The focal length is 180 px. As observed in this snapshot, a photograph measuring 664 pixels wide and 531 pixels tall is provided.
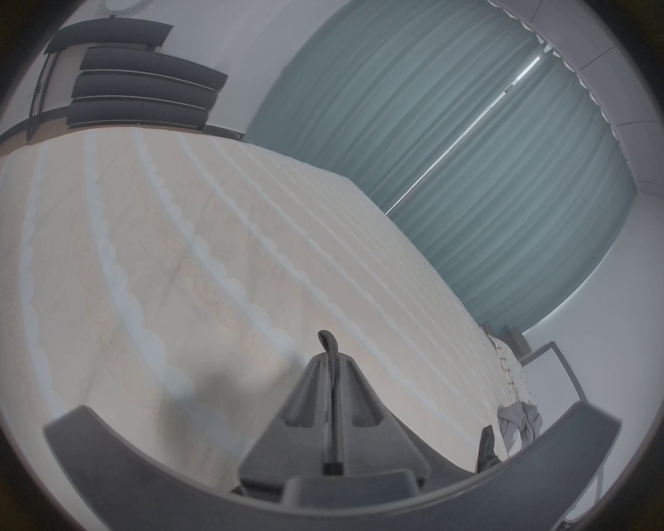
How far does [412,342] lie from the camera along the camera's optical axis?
267 mm

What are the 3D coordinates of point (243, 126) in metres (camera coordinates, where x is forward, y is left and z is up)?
(1.451, 0.912, 1.432)

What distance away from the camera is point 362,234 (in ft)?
1.520

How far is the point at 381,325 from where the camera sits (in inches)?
9.54

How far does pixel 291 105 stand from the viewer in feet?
4.166

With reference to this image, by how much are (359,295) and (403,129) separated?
138.1cm

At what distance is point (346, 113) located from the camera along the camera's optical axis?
1.151 metres

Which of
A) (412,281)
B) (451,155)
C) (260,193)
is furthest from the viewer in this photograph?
(451,155)

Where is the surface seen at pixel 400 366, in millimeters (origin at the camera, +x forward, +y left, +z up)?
(208, -91, -134)

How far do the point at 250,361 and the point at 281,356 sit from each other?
0.083ft

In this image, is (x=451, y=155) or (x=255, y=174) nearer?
(x=255, y=174)

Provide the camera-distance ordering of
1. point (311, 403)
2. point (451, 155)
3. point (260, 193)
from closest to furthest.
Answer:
point (311, 403), point (260, 193), point (451, 155)

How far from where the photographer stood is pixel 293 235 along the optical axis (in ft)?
0.817

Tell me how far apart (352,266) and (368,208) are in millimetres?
570

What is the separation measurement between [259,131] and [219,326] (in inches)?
80.81

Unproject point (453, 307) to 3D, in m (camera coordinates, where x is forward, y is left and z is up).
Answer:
(0.710, -0.558, -0.193)

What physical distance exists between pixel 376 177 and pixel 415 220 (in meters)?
0.441

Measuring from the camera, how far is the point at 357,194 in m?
0.878

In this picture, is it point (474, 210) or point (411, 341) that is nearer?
point (411, 341)

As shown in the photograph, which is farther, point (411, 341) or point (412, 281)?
point (412, 281)

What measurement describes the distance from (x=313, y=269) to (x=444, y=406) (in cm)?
29.4

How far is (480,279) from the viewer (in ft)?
3.874

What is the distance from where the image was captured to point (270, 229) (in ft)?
0.731
